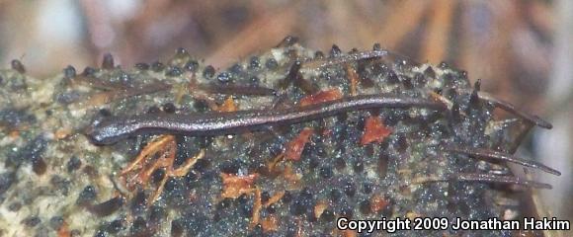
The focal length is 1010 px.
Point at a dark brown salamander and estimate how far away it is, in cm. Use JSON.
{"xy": [240, 118], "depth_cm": 13.5}
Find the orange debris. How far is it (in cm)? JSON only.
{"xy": [321, 97], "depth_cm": 14.2}
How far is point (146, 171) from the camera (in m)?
0.135
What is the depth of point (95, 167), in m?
0.135
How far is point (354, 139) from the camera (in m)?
0.139
